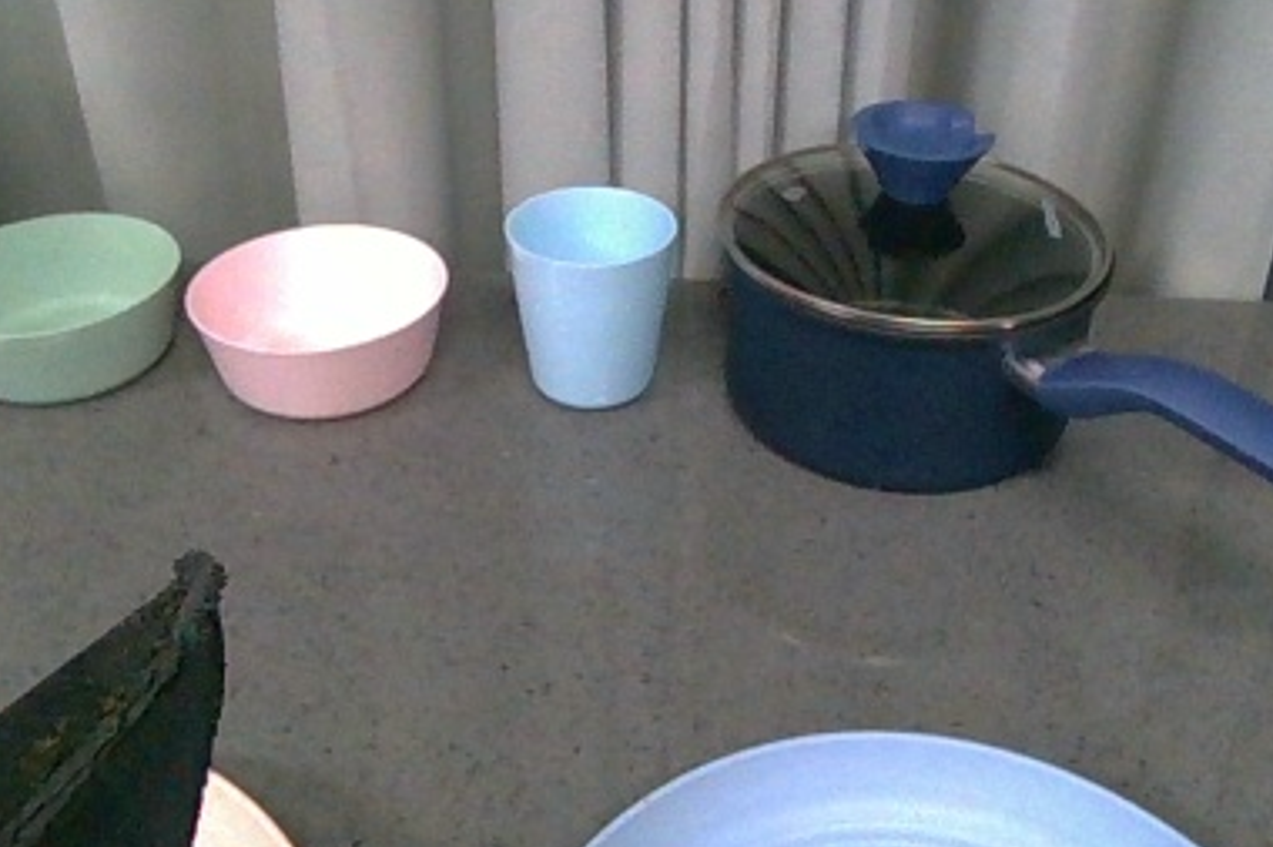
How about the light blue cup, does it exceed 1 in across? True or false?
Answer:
True.
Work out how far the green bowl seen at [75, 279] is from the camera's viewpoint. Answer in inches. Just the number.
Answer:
26.2
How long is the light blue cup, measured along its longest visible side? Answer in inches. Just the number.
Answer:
4.1
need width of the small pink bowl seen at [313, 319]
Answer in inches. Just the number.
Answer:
4.5
